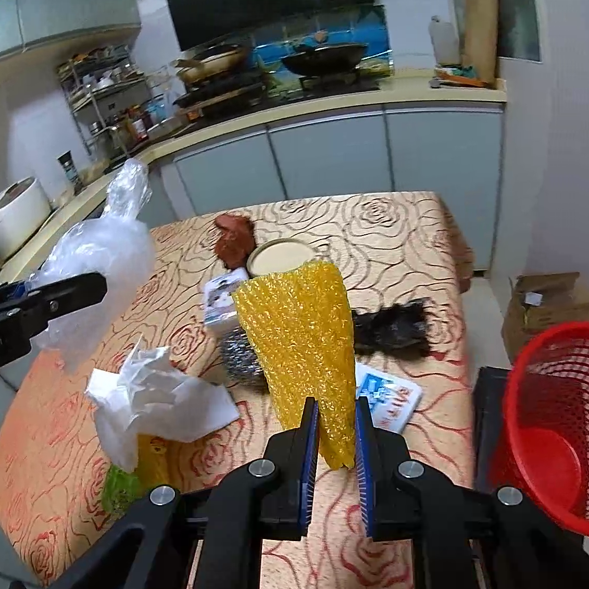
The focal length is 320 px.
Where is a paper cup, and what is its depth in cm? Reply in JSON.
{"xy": [279, 254], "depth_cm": 25.5}
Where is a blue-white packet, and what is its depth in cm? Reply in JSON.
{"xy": [386, 399], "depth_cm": 23.8}
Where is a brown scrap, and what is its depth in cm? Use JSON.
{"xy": [235, 235], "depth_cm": 32.0}
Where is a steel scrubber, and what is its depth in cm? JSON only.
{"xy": [240, 361], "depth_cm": 24.7}
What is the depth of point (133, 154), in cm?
94.5
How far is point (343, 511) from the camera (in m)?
0.191
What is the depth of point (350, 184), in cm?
97.5
